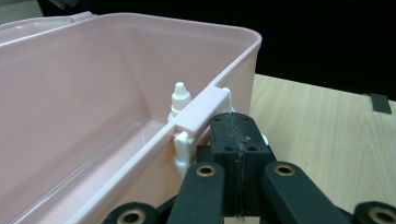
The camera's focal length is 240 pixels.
Which of the spot at (4, 143) and the spot at (7, 17) is at the greater distance from the camera?
A. the spot at (4, 143)
B. the spot at (7, 17)

B

How far does the camera sit from the white latch located at (203, 112)?
A. 83 mm
B. 380 mm
C. 813 mm
D. 178 mm

A

Roughly how far is the spot at (42, 211) from the white latch located at (203, 112) in the actual scene?
A. 401 mm
B. 198 mm

B

